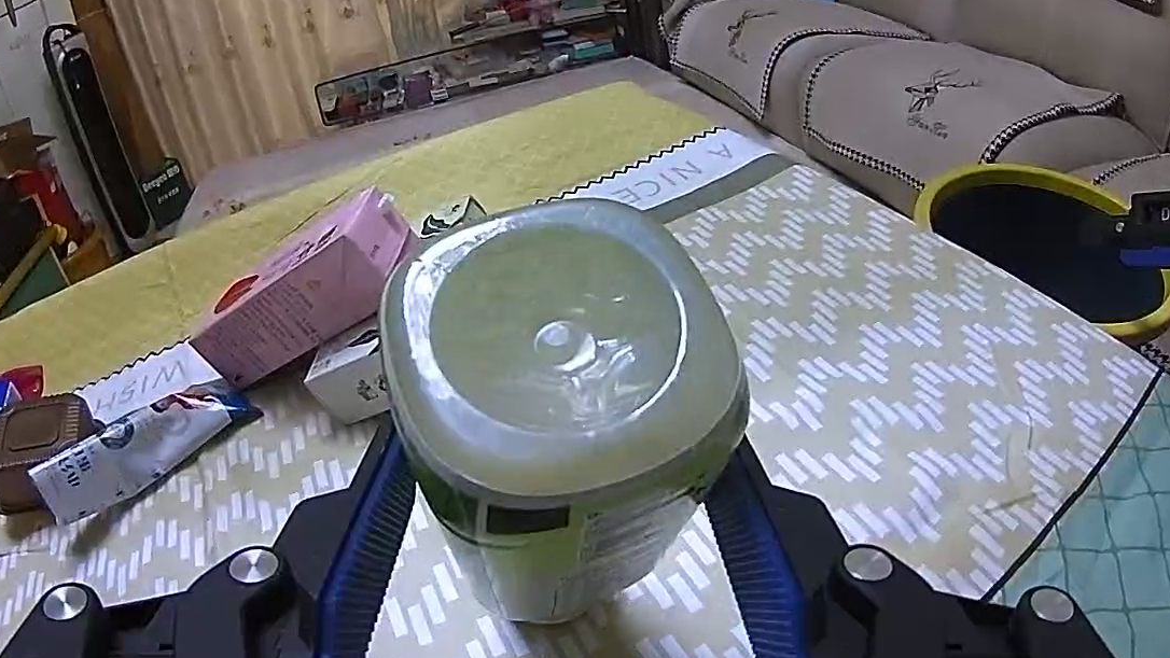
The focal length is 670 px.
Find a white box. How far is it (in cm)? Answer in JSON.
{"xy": [349, 381], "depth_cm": 27.6}
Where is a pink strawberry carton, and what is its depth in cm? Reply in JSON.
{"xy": [319, 283], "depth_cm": 28.0}
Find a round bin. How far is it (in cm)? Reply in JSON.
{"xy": [1026, 221], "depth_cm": 47.8}
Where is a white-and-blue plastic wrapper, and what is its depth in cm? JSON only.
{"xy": [134, 453], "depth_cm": 25.9}
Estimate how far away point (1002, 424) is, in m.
0.225
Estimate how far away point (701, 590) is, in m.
0.199
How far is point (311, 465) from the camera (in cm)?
27.2
